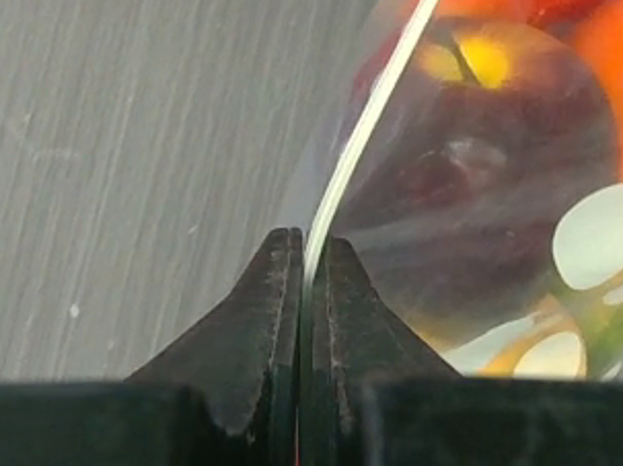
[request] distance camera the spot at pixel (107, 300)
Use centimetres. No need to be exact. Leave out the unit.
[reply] 41
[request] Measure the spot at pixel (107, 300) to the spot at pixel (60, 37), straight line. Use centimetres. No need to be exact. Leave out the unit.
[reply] 15
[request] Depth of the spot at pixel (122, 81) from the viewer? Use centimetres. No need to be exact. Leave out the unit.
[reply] 42
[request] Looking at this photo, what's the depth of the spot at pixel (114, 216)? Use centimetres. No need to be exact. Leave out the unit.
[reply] 41
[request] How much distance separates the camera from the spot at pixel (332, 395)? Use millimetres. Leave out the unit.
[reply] 77
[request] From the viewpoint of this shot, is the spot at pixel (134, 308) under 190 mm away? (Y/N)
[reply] N
